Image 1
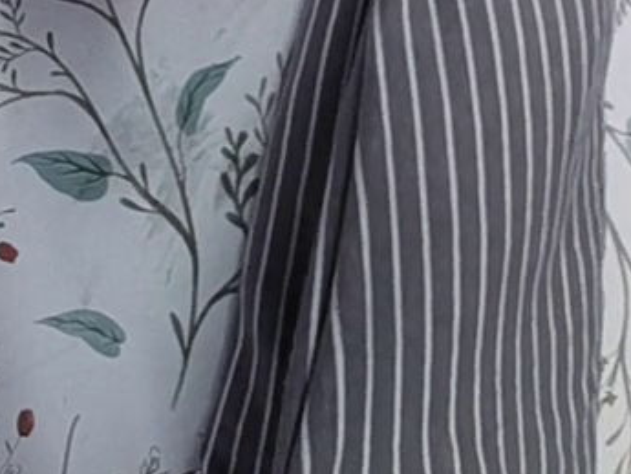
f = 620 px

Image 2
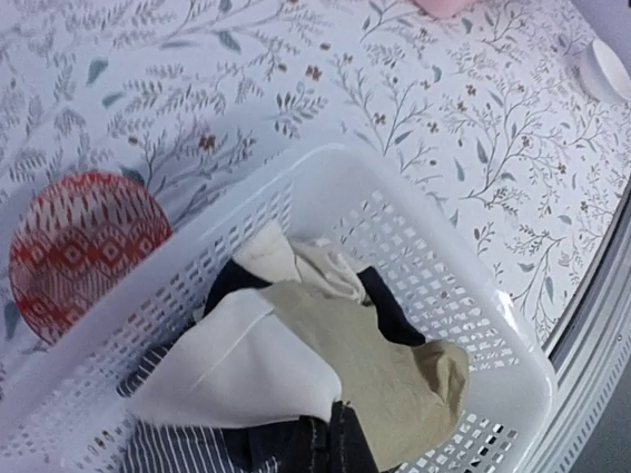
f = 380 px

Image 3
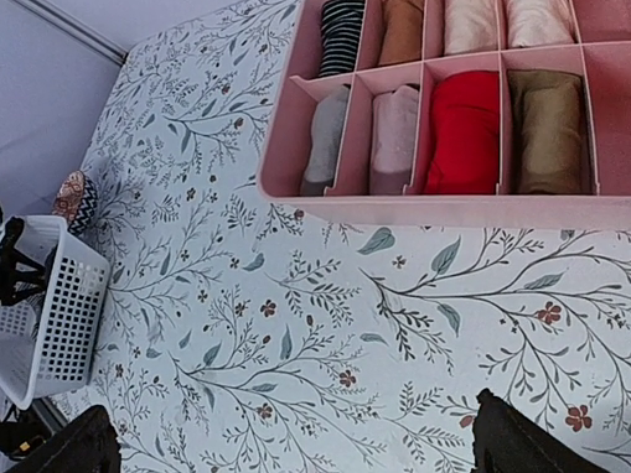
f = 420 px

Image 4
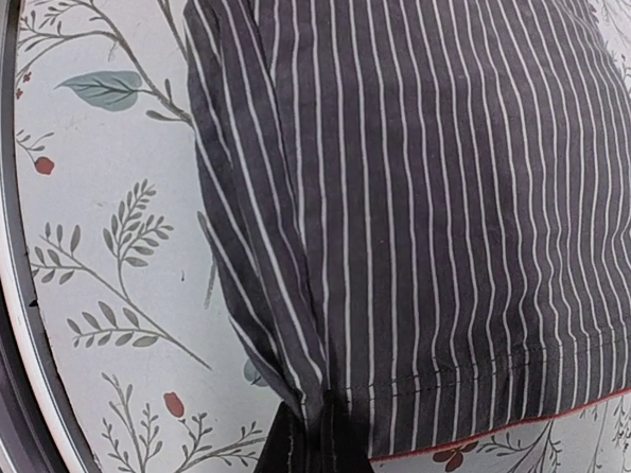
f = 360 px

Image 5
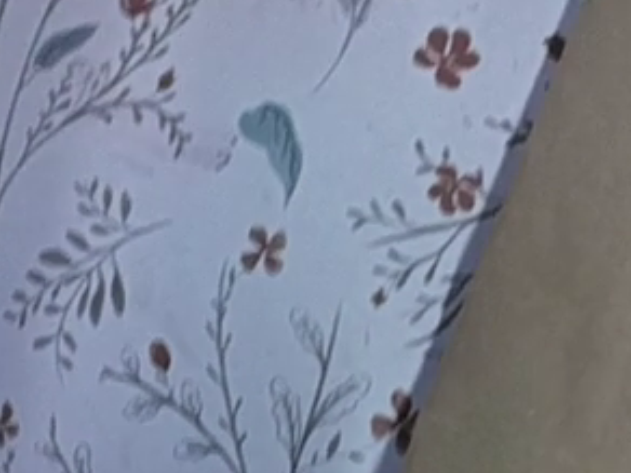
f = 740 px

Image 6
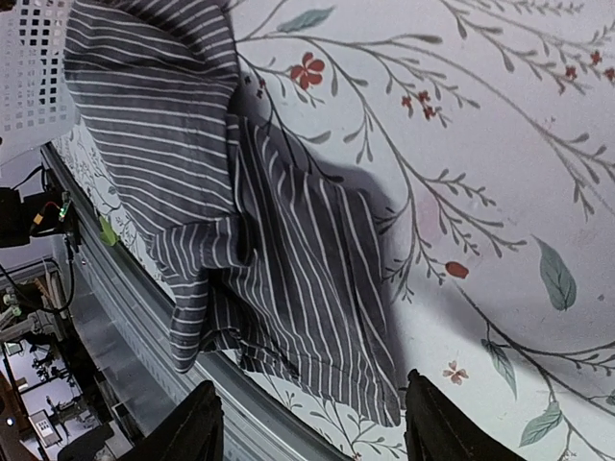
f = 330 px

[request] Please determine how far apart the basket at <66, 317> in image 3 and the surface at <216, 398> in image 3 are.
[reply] 9.5in.
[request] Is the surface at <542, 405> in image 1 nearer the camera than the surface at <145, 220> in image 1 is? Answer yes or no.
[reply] Yes.
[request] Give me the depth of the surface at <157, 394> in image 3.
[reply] 17.3in.
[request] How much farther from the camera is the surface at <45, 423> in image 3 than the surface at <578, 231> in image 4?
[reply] 18.3in.
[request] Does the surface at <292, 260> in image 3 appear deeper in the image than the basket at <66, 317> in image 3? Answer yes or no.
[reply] No.
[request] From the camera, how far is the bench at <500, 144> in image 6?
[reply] 3.4in.
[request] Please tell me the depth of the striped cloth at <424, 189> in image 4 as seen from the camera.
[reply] 4.0in.
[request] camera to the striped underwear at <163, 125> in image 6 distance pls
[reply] 5.1in.
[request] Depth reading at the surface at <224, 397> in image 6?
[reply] 9.3in.
